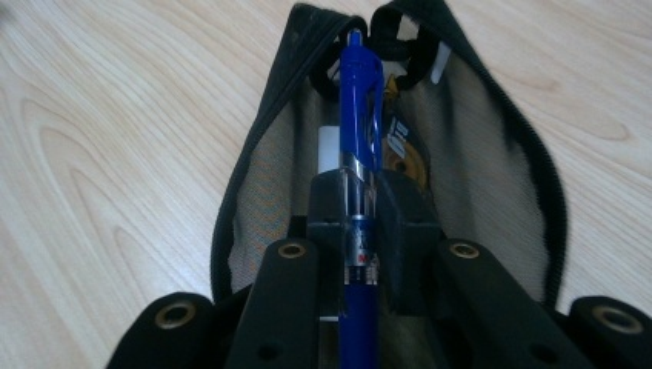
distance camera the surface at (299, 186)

I'd estimate 7.1 inches.

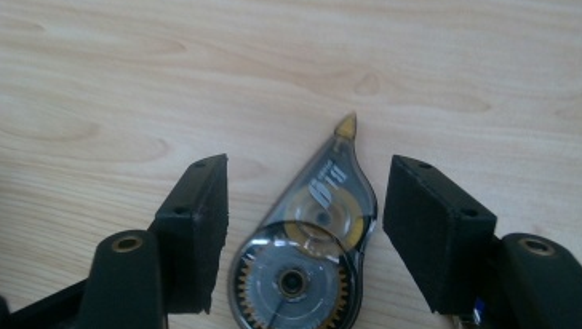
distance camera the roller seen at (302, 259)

I'd estimate 5.1 inches.

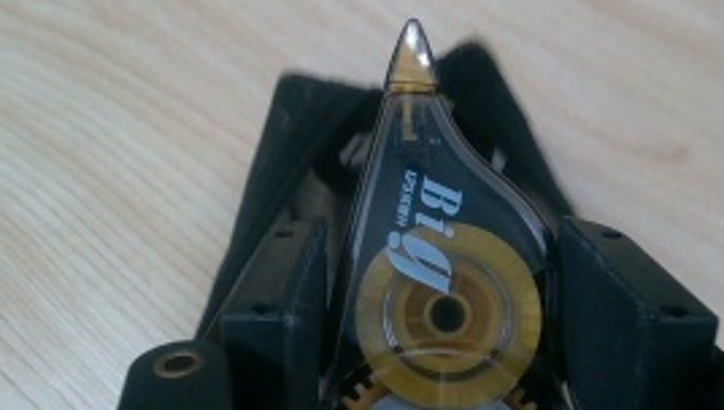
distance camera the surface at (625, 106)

I'd estimate 8.9 inches.

